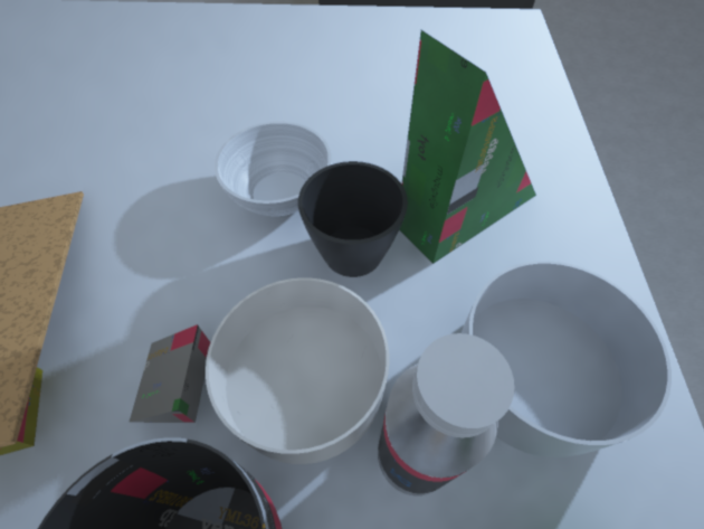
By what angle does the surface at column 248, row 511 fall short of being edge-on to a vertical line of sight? 90°.
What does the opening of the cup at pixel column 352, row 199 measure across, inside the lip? 0.065 m.
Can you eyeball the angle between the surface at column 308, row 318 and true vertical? 90°.
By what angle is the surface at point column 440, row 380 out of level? 0°.
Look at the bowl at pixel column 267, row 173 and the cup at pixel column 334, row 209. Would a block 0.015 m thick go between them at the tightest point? Nope.
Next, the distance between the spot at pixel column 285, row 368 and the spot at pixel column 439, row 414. 0.158 m.
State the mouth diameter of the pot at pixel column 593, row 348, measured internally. 0.103 m.
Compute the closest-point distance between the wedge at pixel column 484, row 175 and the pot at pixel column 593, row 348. 0.048 m.
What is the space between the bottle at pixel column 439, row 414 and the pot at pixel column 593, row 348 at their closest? 0.021 m.
